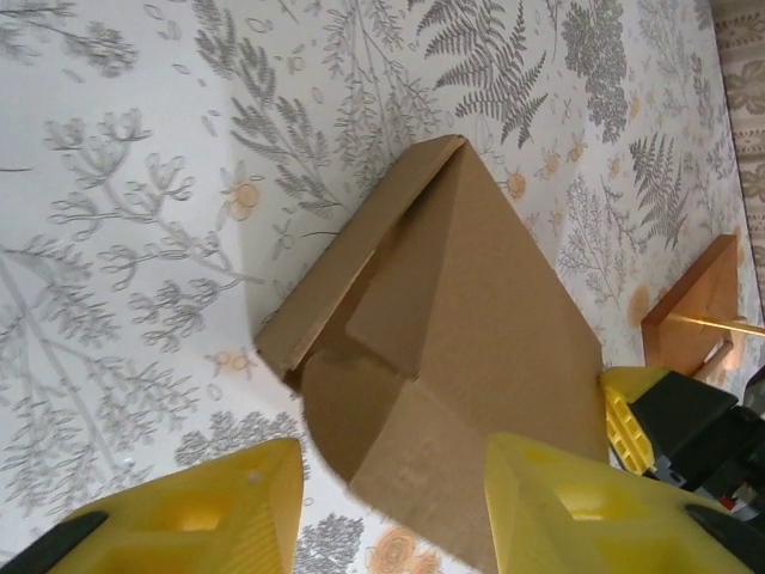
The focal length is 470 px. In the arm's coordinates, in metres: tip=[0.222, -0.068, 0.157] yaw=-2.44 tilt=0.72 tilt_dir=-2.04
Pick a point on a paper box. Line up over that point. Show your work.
Paper box: pixel (478, 348)
Spot straight below the gripper: (185, 319)
Offset right in the picture ≈ 0.084 m
Offset up in the picture ≈ -0.008 m
Picture right, in the arm's axes = (cos(yaw), sin(yaw)) = (cos(-2.44), sin(-2.44)) = (-0.764, -0.645)
Picture up, in the arm's axes = (-sin(yaw), cos(yaw)) = (0.645, -0.764)
Move = offset right * picture right + offset up * picture up = 0.084 * (-0.764, -0.645) + (-0.008) * (0.645, -0.764) = (-0.069, -0.048) m
Target = tip + move = (0.222, -0.068) + (-0.069, -0.048) = (0.153, -0.116) m
Distance to move = sqrt((-0.069)^2 + (-0.048)^2) = 0.084 m
Lined up to begin with (within 0.02 m)? 0.084 >= 0.02, so no
